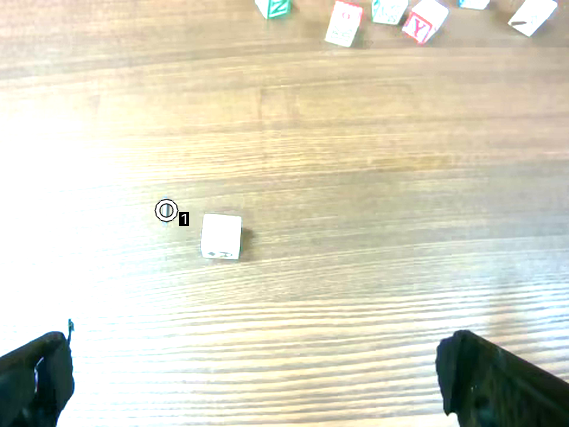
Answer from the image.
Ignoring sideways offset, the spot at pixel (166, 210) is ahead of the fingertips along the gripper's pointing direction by 0.25 m.
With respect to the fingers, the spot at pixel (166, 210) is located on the left.
